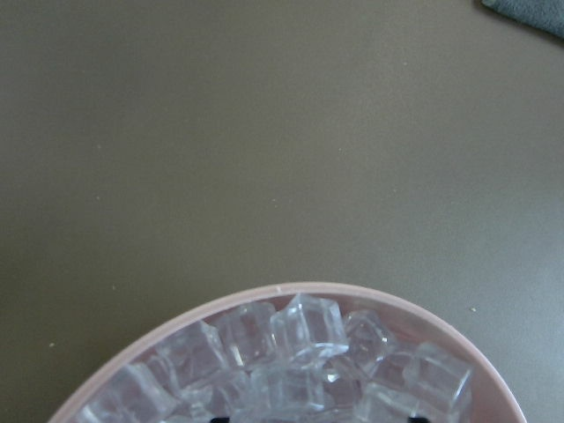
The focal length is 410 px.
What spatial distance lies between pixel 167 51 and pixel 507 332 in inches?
11.14

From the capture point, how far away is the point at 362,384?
17.3 centimetres

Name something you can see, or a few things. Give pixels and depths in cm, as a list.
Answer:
- ice [305,331]: 15.7 cm

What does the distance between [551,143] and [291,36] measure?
0.207m

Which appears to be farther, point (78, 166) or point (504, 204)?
point (504, 204)

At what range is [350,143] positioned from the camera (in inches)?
10.13

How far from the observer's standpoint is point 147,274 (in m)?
0.220

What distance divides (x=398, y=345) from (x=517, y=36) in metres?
0.257

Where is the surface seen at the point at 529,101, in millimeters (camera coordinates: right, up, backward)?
(180, 79, -297)

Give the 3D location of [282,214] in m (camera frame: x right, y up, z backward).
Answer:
(0.000, -0.003, -0.242)

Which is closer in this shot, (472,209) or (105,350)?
(105,350)

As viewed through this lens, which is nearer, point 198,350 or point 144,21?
point 198,350

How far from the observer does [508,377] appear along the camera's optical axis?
27.5 centimetres

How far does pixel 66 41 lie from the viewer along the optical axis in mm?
218

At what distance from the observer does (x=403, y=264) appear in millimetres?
261

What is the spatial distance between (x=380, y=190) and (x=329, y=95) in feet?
0.224

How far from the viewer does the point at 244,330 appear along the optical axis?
0.538 feet

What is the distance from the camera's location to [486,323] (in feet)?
0.898
